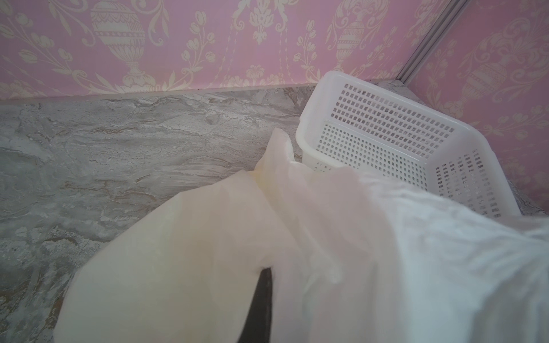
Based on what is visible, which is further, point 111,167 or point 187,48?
point 187,48

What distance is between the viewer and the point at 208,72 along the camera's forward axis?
19.08 inches

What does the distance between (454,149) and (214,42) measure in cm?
58.1

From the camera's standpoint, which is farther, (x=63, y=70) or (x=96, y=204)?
(x=63, y=70)

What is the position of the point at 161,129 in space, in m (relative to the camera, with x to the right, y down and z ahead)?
(-0.226, -0.074, 0.393)

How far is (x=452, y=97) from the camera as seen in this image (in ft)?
2.081

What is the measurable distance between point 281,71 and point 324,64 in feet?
0.470

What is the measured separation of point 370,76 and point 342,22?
0.853 feet

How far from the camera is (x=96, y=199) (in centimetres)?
29.6

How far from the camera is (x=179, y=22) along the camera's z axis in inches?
15.35

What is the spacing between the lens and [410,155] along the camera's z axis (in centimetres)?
47.5

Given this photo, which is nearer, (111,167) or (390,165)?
(111,167)

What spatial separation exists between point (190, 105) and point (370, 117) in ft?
1.396

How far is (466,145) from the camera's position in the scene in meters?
0.407

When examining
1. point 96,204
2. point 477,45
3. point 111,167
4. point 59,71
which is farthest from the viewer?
point 477,45

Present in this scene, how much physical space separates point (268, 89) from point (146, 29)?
0.287m

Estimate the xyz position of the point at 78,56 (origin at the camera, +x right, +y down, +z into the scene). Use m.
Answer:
(-0.379, -0.203, 0.376)

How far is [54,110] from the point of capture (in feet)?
1.221

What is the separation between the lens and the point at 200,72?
477 mm

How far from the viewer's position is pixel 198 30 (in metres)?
0.410

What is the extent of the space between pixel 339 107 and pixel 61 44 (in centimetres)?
57.0

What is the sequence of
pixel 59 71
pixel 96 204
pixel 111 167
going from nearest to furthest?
1. pixel 96 204
2. pixel 111 167
3. pixel 59 71

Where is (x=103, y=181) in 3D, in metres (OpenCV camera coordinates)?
(-0.274, 0.021, 0.312)
